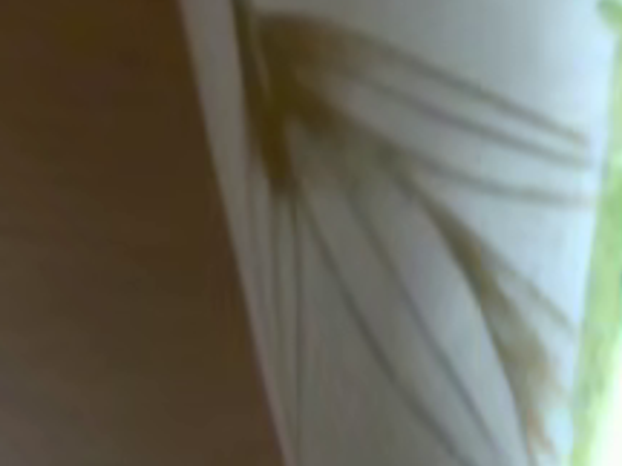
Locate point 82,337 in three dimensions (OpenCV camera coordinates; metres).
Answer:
(-0.024, 0.011, 0.105)

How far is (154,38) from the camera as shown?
95 millimetres

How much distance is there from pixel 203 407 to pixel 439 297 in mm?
52

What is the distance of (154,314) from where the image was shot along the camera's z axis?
105 mm

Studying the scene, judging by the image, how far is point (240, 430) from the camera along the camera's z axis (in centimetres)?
11.2

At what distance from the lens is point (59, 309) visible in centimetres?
10.4

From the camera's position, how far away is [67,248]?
0.101 meters

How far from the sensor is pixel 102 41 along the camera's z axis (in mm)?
94

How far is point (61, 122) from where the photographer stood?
0.096 m

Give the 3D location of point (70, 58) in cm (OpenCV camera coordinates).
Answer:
(-2.2, -1.7, 9.4)

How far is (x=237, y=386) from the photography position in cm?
11.0

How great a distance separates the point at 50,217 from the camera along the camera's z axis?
100 millimetres

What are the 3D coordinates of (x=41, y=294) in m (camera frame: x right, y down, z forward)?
(-0.027, 0.006, 0.103)
